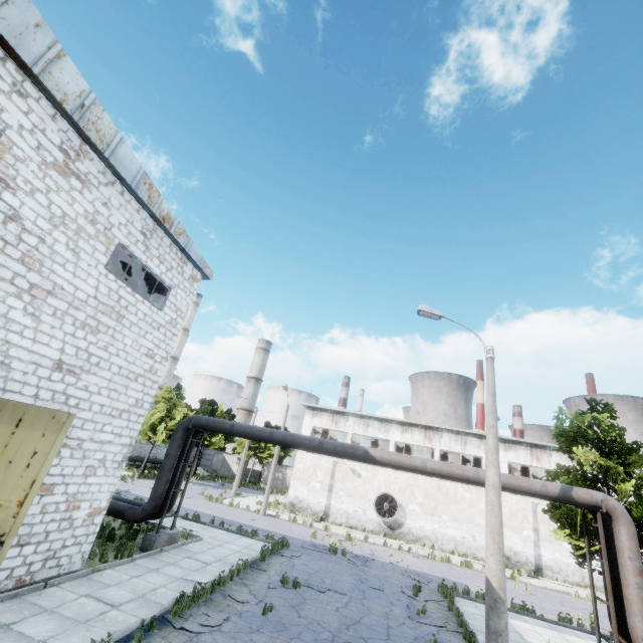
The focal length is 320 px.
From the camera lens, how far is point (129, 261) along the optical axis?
14.8 meters

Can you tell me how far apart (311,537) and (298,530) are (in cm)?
221

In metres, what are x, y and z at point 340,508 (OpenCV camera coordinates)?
(1.68, 16.93, 29.05)

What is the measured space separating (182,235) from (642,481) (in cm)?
2074

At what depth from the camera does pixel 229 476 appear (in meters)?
50.4

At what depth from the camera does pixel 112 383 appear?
10.5 m

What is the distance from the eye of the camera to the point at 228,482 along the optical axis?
44969 mm

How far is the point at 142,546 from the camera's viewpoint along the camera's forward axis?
12641 mm

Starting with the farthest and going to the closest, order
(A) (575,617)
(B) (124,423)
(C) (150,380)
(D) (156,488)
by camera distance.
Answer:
(A) (575,617) → (D) (156,488) → (C) (150,380) → (B) (124,423)

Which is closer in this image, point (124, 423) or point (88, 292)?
point (88, 292)

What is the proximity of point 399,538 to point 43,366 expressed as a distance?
29.1 m

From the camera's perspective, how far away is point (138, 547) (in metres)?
13.0

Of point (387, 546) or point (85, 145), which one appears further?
point (387, 546)

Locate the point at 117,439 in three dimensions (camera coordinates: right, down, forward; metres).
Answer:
(-6.94, 4.00, 10.91)

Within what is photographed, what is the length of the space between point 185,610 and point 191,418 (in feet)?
24.0

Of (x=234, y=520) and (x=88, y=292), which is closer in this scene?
(x=88, y=292)

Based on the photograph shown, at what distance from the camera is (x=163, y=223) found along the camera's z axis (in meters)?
11.6

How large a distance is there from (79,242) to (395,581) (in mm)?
19547

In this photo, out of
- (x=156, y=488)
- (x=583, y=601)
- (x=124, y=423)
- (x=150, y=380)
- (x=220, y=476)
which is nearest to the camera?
(x=124, y=423)

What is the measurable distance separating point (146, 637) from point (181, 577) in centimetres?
402

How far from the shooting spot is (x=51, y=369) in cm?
862

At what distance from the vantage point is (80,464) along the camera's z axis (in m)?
9.70

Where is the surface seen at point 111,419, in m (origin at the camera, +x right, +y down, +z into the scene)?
(-6.94, 3.23, 10.59)
